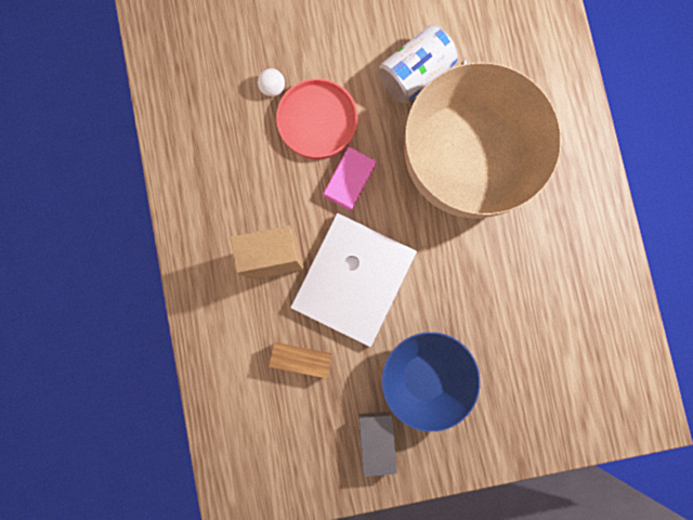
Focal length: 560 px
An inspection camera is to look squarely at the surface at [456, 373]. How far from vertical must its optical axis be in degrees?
48
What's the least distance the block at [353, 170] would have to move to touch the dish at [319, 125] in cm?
0.6
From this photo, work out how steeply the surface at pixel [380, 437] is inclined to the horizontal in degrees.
0
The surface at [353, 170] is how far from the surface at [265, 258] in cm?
22.9
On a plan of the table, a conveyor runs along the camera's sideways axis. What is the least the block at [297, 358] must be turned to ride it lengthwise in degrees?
11
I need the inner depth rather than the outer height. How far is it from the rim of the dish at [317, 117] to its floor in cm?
1.6
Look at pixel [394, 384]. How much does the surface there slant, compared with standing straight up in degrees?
38
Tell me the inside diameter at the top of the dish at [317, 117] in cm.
12.5
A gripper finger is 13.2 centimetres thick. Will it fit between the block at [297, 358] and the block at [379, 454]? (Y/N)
N.
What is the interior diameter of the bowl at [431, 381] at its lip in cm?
14.1
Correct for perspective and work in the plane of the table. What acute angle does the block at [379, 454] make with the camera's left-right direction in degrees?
85
